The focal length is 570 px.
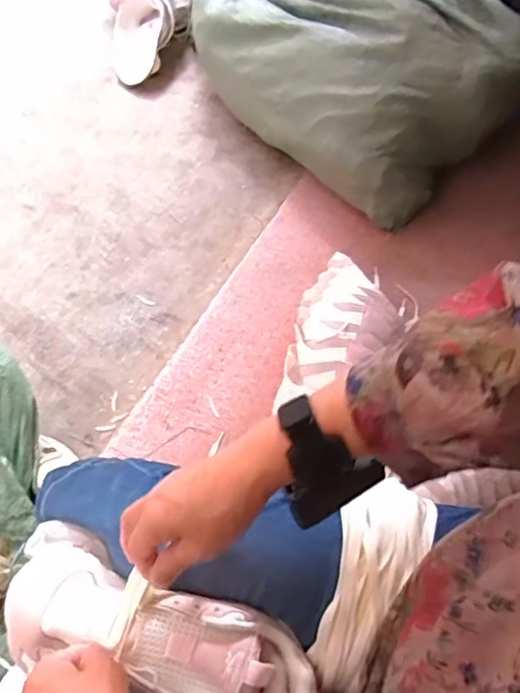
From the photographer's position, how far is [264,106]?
1.186m

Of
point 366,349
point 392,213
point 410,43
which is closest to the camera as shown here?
point 366,349

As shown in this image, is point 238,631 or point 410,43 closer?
point 238,631

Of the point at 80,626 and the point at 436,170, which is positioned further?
the point at 436,170

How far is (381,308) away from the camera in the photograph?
92.6 centimetres

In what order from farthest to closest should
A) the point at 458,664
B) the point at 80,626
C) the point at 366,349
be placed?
the point at 366,349, the point at 80,626, the point at 458,664

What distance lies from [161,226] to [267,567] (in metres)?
0.890

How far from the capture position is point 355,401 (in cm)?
34.5

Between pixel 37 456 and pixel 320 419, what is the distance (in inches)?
24.29

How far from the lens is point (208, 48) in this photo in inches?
48.91

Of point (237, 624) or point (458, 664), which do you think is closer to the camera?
point (458, 664)

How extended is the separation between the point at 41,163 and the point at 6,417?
0.720m

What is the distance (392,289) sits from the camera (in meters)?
1.154

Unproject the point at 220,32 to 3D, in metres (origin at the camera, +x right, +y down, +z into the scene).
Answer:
(-0.086, -0.688, 1.204)

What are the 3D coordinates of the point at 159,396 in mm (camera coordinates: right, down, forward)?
(-176, 87, 987)

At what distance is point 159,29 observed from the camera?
1.433 metres

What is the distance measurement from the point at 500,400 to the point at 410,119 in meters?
0.899

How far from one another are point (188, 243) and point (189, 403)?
1.197ft

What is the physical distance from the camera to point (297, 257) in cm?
115.8

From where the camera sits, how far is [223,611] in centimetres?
43.9

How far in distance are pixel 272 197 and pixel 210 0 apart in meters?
0.454

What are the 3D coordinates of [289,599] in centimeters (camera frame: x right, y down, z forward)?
(2.3, 19.9, 45.6)

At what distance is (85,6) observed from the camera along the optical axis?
1.603 m
